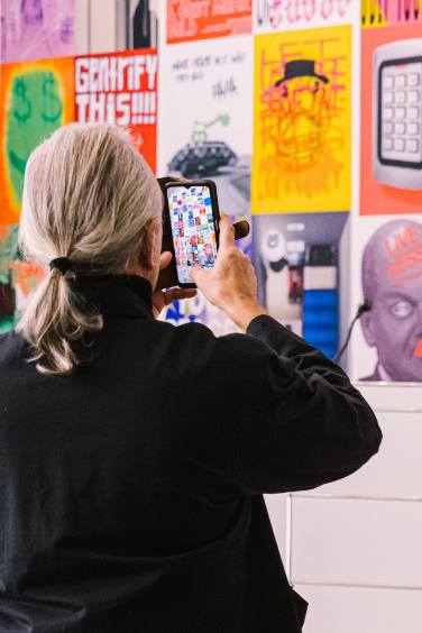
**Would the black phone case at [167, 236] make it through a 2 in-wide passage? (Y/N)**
N

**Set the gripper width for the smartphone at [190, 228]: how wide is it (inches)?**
3.0 in

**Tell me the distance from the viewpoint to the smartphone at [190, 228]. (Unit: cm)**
171.0 cm

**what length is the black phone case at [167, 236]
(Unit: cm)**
15.1 cm

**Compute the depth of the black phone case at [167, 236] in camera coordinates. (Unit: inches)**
68.2 in

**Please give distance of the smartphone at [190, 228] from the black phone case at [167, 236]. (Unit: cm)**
3.9 cm

